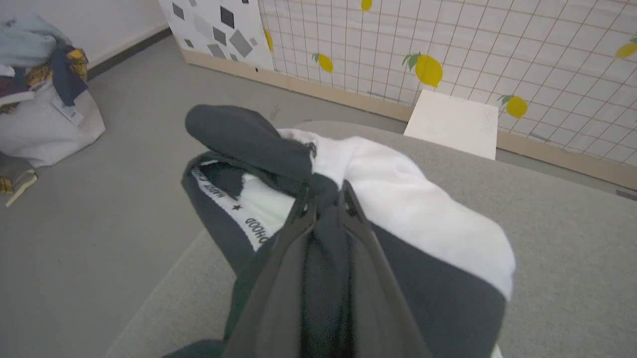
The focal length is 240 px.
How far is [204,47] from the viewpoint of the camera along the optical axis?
1.106 meters

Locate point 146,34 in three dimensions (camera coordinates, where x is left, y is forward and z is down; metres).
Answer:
(1.009, 1.402, -0.798)

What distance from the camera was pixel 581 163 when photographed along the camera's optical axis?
0.705 m

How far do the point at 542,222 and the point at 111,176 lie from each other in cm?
112.8

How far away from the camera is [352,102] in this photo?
95.7cm

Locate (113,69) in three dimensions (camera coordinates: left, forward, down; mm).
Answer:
(1140, 1324, -562)

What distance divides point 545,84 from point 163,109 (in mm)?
1348

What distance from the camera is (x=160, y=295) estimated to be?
0.765 feet

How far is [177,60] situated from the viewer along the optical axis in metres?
1.325

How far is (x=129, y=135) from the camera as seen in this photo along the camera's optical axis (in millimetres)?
970

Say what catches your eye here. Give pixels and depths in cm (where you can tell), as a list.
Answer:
- white block (453, 125): 67.7 cm
- garment (408, 213)
- clothes bag (44, 125): 78.7 cm
- floor (74, 223): 73.2 cm

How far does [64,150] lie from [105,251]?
1.724 feet

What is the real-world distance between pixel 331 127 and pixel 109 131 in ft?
3.591

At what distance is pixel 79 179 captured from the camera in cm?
84.2

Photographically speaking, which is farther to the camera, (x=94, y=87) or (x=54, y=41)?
(x=94, y=87)

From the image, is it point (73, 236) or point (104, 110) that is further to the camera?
point (104, 110)

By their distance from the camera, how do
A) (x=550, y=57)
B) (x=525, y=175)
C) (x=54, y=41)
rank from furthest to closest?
(x=54, y=41), (x=550, y=57), (x=525, y=175)

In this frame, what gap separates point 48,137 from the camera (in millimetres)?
822
